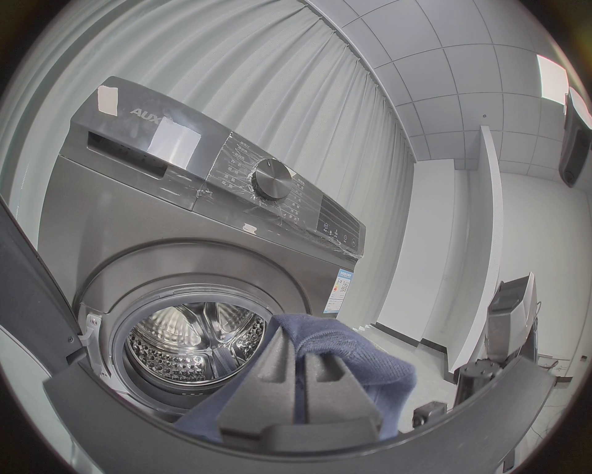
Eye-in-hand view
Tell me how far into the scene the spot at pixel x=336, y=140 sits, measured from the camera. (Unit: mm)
roughly 1070 mm
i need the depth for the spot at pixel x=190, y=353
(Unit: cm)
roughly 41.8 cm
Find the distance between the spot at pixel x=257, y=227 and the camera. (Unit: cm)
roughly 22.5 cm
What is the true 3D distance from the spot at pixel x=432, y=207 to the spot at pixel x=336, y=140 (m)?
roughly 2.106 m
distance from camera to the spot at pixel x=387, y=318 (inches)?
roughly 78.2 in
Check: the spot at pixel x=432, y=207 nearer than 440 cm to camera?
yes
